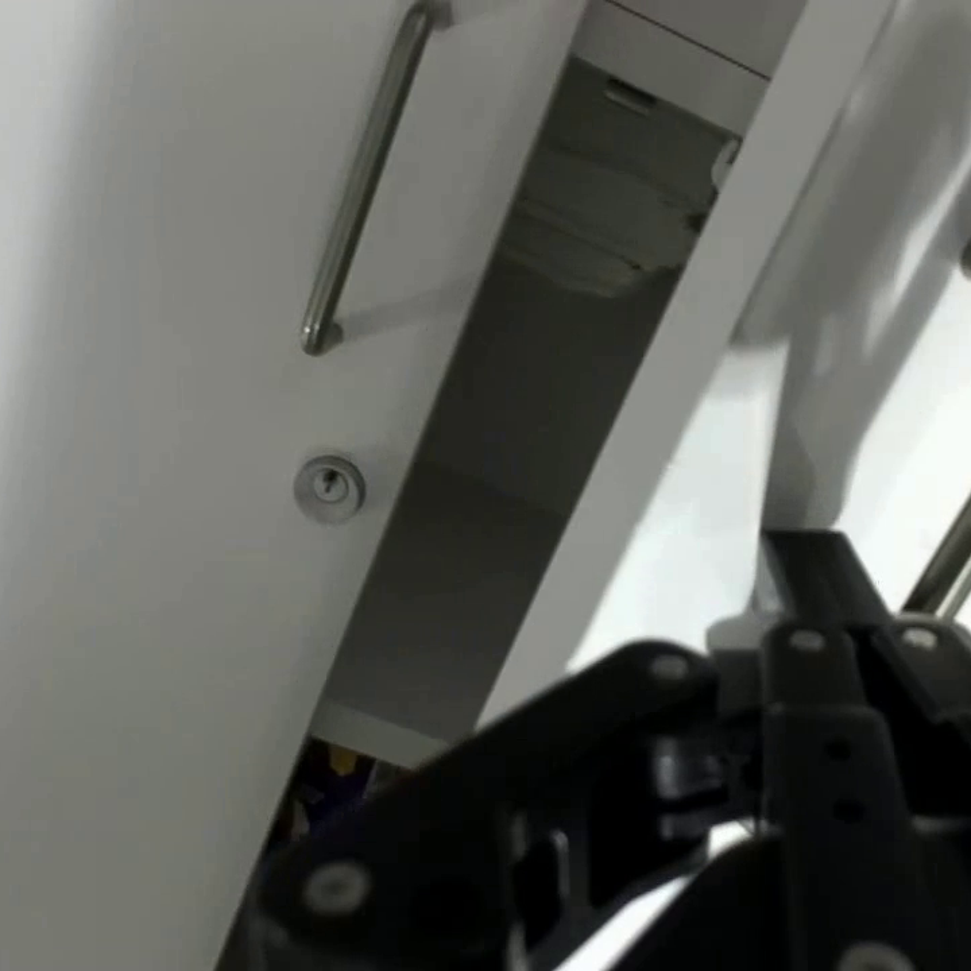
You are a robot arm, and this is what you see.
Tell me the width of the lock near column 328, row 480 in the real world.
1 in
